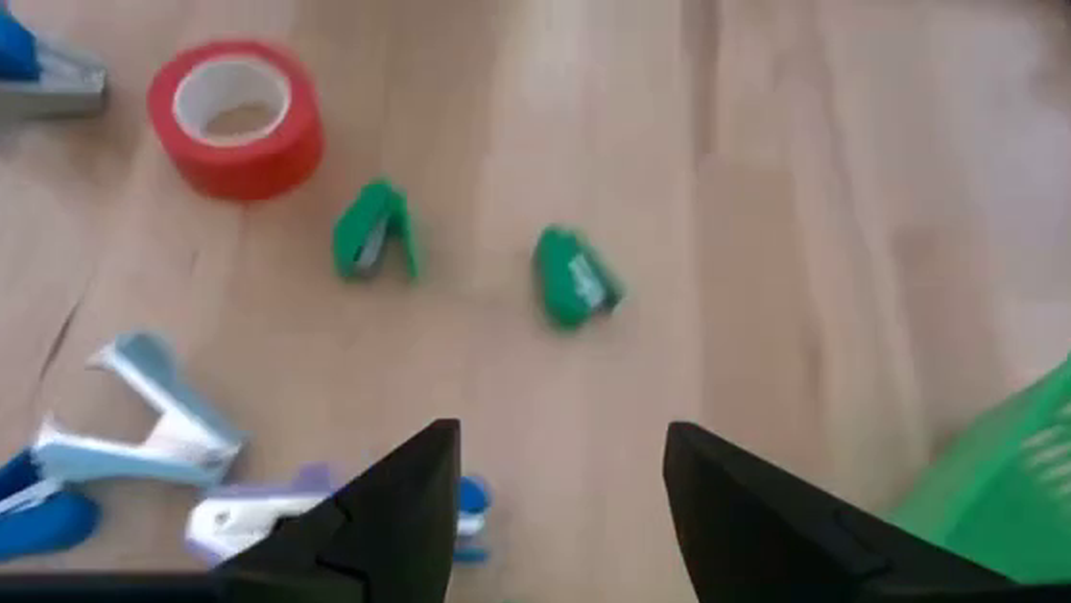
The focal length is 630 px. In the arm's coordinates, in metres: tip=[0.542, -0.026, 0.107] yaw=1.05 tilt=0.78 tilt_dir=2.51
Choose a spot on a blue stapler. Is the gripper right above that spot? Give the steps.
Blue stapler: pixel (4, 73)
Where the gripper would land: (506, 533)
Gap right in the image ~ -0.190 m
Gap up in the image ~ 0.157 m
Image right, in the arm's axes = (cos(yaw), sin(yaw)) = (cos(1.05), sin(1.05)) = (0.498, 0.867)
Image up, in the arm's axes = (-sin(yaw), cos(yaw)) = (-0.867, 0.498)
Move = gap right * image right + gap up * image up = -0.190 * (0.498, 0.867) + 0.157 * (-0.867, 0.498) = (-0.231, -0.087) m
Target = tip + move = (0.542, -0.026) + (-0.231, -0.087) = (0.311, -0.113) m
Length of the move = sqrt((-0.231)**2 + (-0.087)**2) = 0.247 m
Lined up (within 0.02 m)? 0.247 >= 0.02, so no
